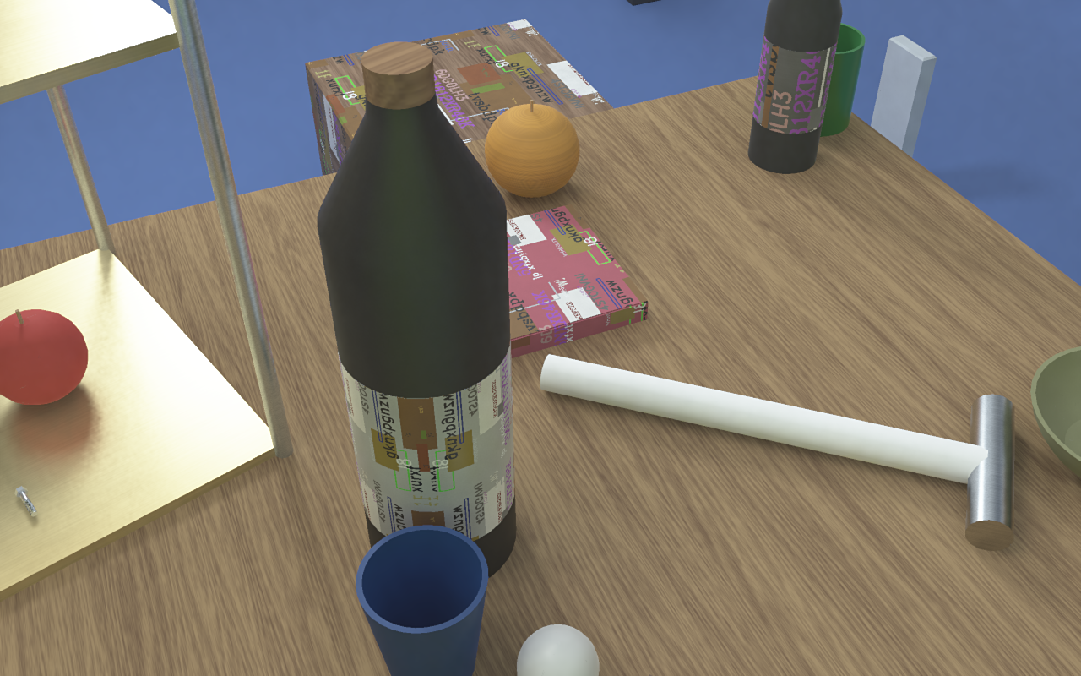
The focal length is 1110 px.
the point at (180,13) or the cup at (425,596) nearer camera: The point at (180,13).
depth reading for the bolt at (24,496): 0.676 m.
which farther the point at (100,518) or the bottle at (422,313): The point at (100,518).
